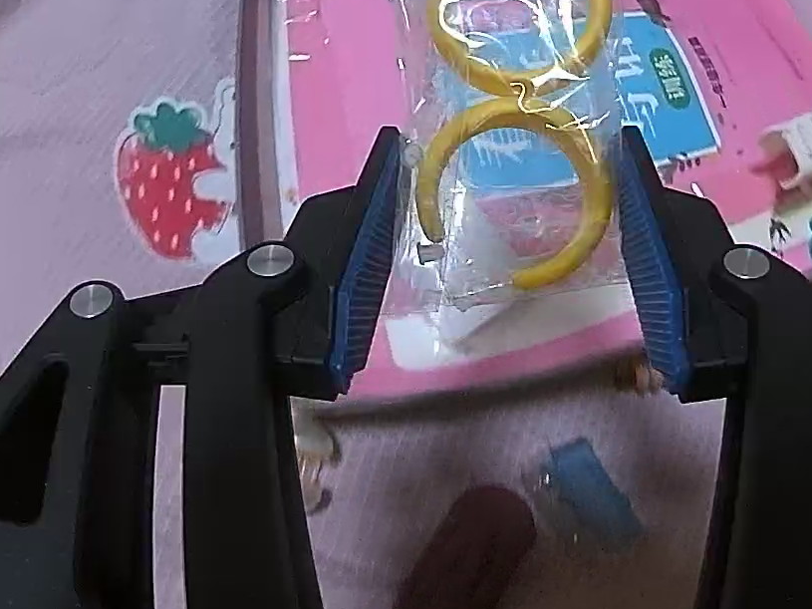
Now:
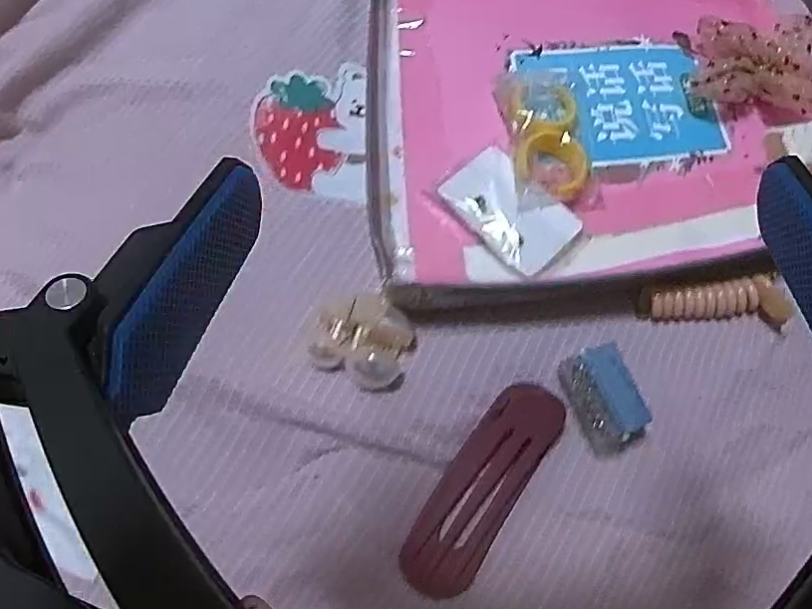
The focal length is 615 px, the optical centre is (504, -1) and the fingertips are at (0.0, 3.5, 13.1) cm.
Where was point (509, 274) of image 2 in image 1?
[447, 350]
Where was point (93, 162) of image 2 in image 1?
out of view
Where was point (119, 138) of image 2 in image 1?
out of view
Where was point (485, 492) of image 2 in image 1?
out of view
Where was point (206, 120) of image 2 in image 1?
[68, 171]
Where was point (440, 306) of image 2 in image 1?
[362, 406]
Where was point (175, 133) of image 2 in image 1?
[38, 189]
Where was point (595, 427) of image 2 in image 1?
[571, 542]
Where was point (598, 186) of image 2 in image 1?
[556, 216]
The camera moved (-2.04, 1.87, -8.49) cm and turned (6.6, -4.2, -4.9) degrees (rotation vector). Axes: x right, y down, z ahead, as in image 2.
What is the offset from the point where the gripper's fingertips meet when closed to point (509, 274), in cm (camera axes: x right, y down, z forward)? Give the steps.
Match in image 1: (447, 350)
Lens distortion: too large to triangulate
Depth ~ 26.6 cm
Right of the camera ~ 0.2 cm
Down from the camera ~ 12.8 cm
From the fingertips = (right, down, depth) - fingertips = (0.2, 12.8, 26.6) - (0.0, 3.5, 13.1) = (0.2, 9.3, 13.5) cm
Would the fingertips close on that exact spot? no
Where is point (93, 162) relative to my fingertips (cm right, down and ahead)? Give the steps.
Match in image 1: out of view, so can't triangulate
Depth ~ 26.5 cm
Right of the camera ~ -21.9 cm
Down from the camera ~ 8.7 cm
From the fingertips = (right, down, depth) - fingertips = (-21.9, 8.7, 26.5) - (0.0, 3.5, 13.1) = (-21.9, 5.2, 13.4) cm
Would the fingertips close on that exact spot? no
